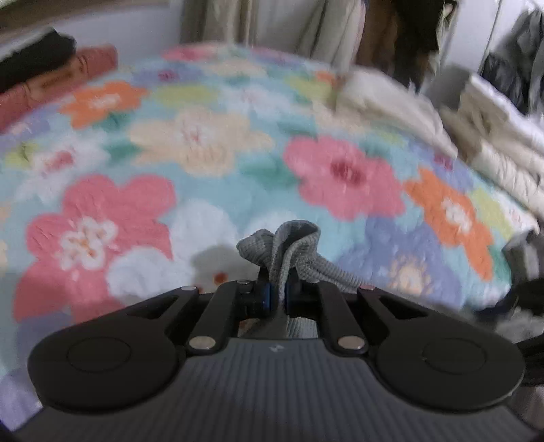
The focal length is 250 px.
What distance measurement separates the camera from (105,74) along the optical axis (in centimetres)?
42.6

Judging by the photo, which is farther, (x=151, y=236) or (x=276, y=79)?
(x=276, y=79)

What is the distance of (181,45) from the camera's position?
1109 millimetres

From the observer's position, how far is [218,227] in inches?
7.98

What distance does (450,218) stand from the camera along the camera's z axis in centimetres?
27.8

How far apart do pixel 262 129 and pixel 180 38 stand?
1.186 m

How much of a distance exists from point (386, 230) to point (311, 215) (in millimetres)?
80

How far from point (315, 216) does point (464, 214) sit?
245mm

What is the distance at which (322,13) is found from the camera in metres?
0.888

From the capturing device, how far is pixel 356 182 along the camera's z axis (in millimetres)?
287

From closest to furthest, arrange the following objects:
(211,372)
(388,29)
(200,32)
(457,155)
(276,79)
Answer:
1. (211,372)
2. (457,155)
3. (276,79)
4. (388,29)
5. (200,32)

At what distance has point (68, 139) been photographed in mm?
244

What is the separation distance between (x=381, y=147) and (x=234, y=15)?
1034mm

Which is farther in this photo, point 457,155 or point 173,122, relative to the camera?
point 457,155

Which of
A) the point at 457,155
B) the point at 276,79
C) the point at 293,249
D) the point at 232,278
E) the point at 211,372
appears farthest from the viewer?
the point at 276,79

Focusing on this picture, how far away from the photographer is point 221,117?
0.336 m

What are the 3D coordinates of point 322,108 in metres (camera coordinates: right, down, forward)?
(0.089, -0.190, 0.441)

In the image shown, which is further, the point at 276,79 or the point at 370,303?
the point at 276,79

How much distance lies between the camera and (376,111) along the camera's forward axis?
41.9cm

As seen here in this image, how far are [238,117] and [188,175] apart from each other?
0.496 ft

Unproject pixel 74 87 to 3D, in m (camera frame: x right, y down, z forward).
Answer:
(-0.429, -0.263, 0.365)

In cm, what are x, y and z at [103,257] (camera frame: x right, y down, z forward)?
(-13.1, 3.6, 16.0)

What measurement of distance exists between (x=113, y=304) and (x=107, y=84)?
18.16 inches
